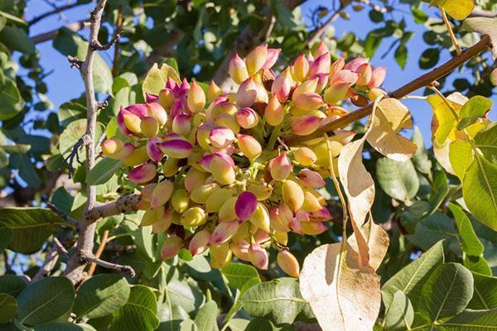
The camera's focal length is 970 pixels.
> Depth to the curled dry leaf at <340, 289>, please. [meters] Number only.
0.603
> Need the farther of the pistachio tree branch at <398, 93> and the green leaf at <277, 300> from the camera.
green leaf
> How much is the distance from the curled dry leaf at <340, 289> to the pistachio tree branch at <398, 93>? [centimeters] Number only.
13.3
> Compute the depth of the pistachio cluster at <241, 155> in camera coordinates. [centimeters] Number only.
66.7
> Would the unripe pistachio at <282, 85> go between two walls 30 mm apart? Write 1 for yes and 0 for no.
1
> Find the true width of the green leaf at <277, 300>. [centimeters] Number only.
3.4
